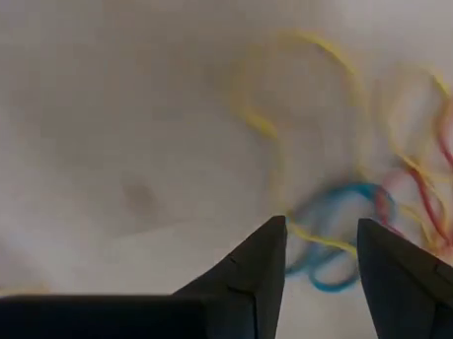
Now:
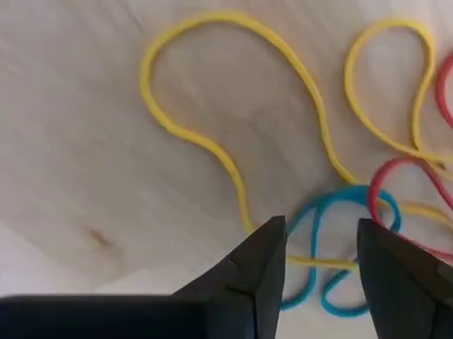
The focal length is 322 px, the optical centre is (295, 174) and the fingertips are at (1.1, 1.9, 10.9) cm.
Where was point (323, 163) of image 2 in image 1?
[349, 161]
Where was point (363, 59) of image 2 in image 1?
[400, 90]
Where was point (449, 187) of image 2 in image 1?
[430, 196]
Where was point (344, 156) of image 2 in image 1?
[366, 158]
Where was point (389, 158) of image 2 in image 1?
[396, 166]
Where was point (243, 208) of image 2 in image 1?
[278, 186]
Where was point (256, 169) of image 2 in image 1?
[298, 156]
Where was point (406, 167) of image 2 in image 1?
[404, 175]
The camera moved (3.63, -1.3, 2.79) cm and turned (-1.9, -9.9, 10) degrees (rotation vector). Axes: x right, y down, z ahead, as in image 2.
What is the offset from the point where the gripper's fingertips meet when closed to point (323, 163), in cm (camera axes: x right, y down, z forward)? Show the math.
In image 1: (349, 161)
Lens distortion: small
Without the rotation = (349, 161) rotated by (1.9, 9.9, -10) degrees = (404, 135)
Shift in x = 404 - 323 = 81 px
Pixels from centre = 404 - 295 = 109 px
Depth = (focal length · move right - pixels from centre · move ahead) / shift = (322 · 3.63 - 109 · 2.79) / 81 = (1168.86 - 304.11) / 81 = 864.75 / 81 = 10.7 cm
Right of the camera = (x - centre x) · depth / focal length = (323 - 295) · 10.7 / 322 = 0.9 cm
Down from the camera = (y - centre y) · depth / focal length = (163 - 174) · 10.7 / 322 = -0.4 cm
Offset = (right, down, depth) - fingertips = (0.9, -0.4, 10.7) - (1.1, 1.9, 10.9) = (-0.2, -2.3, -0.2) cm
If I closed now, would that point be between the fingertips? no
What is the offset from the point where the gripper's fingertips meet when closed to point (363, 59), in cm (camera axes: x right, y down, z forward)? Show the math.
In image 1: (400, 90)
Lens distortion: small
Without the rotation = (400, 90) rotated by (1.9, 9.9, -10) degrees = (448, 48)
Shift in x = 448 - 363 = 85 px
Pixels from centre = 448 - 295 = 153 px
Depth = (focal length · move right - pixels from centre · move ahead) / shift = (322 · 3.63 - 153 · 2.79) / 85 = (1168.86 - 426.87) / 85 = 741.99 / 85 = 8.7 cm
Right of the camera = (x - centre x) · depth / focal length = (363 - 295) · 8.7 / 322 = 1.8 cm
Down from the camera = (y - centre y) · depth / focal length = (59 - 174) · 8.7 / 322 = -3.1 cm
Offset = (right, down, depth) - fingertips = (1.8, -3.1, 8.7) - (1.1, 1.9, 10.9) = (0.7, -5.0, -2.2) cm
If I closed now, would that point be between the fingertips? no
